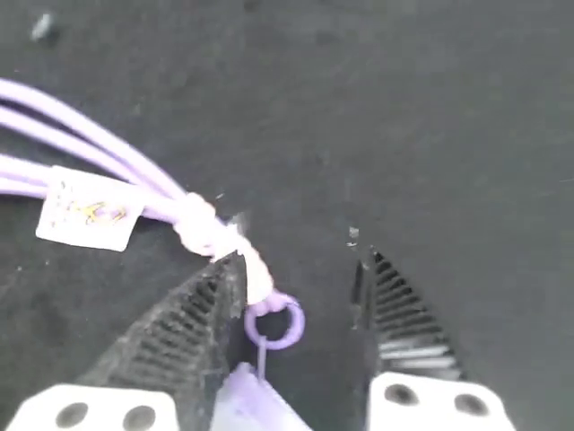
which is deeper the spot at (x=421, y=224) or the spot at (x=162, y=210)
spot at (x=421, y=224)

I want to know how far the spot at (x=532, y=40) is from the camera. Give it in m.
0.200

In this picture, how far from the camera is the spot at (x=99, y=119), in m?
0.149

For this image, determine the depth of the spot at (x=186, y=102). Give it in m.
0.157

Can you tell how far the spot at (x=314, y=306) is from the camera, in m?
0.177

